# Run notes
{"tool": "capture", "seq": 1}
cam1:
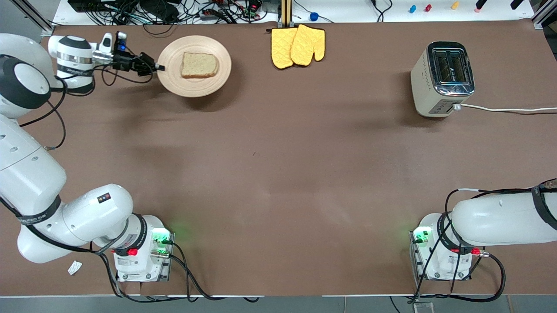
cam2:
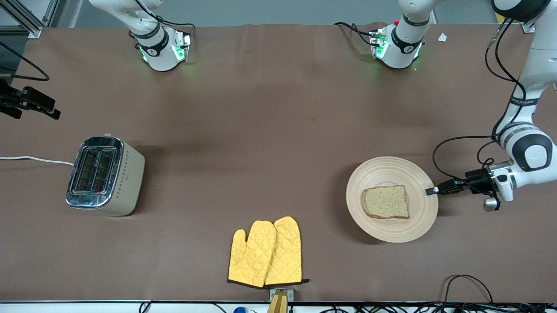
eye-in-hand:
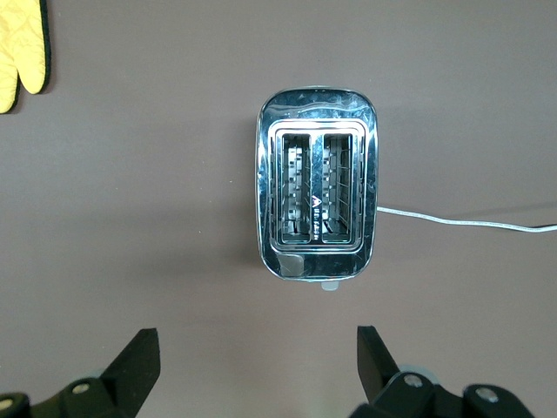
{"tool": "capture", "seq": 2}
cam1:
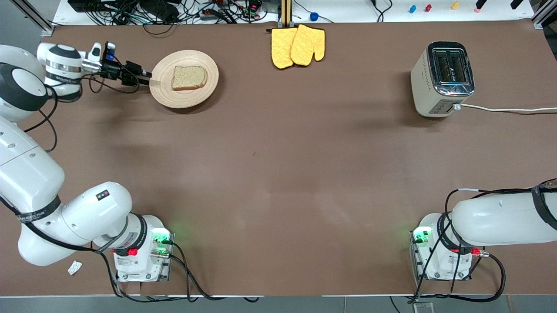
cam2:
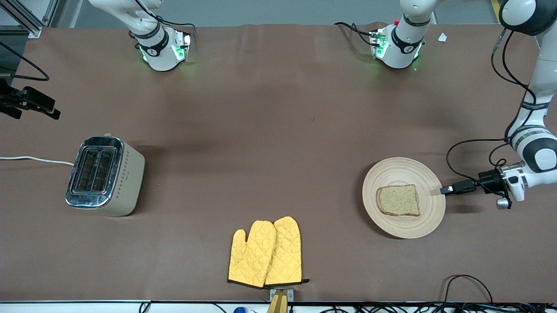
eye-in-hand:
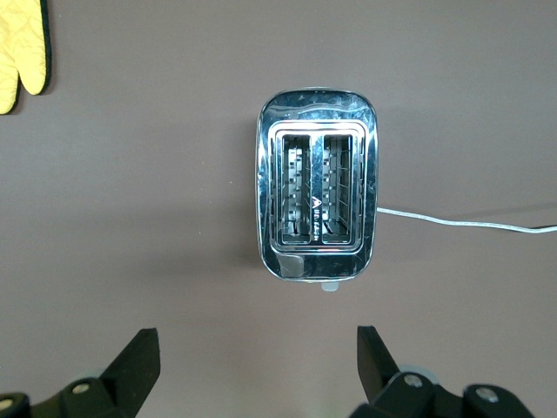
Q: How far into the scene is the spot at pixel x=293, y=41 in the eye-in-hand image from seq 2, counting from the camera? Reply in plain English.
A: Seen from the camera, the spot at pixel x=293, y=41 in the eye-in-hand image from seq 2 lies at a depth of 22.5in.
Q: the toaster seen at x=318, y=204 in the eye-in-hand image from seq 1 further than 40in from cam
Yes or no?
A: No.
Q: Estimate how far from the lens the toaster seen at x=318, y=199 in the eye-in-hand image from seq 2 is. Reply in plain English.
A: The estimated depth of the toaster seen at x=318, y=199 in the eye-in-hand image from seq 2 from the camera is 16.9in.
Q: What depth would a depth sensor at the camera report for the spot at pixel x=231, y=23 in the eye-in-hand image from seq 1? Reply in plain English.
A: The distance between the lens and the spot at pixel x=231, y=23 in the eye-in-hand image from seq 1 is 22.4in.
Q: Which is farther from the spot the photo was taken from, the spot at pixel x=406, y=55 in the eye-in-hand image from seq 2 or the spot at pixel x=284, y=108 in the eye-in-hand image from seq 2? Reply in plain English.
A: Of the spot at pixel x=406, y=55 in the eye-in-hand image from seq 2 and the spot at pixel x=284, y=108 in the eye-in-hand image from seq 2, the one with the larger depth is the spot at pixel x=406, y=55 in the eye-in-hand image from seq 2.
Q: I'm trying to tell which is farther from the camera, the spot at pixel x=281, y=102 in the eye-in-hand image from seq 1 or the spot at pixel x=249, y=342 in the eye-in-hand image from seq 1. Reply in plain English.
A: As for the spot at pixel x=281, y=102 in the eye-in-hand image from seq 1 and the spot at pixel x=249, y=342 in the eye-in-hand image from seq 1, the farther away is the spot at pixel x=249, y=342 in the eye-in-hand image from seq 1.
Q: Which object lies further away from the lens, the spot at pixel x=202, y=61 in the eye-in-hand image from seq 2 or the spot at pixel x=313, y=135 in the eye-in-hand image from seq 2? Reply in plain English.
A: Of the two, the spot at pixel x=202, y=61 in the eye-in-hand image from seq 2 and the spot at pixel x=313, y=135 in the eye-in-hand image from seq 2, the farther is the spot at pixel x=202, y=61 in the eye-in-hand image from seq 2.
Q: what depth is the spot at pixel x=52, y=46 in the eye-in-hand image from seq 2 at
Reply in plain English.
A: The depth at the spot at pixel x=52, y=46 in the eye-in-hand image from seq 2 is 22.8in.
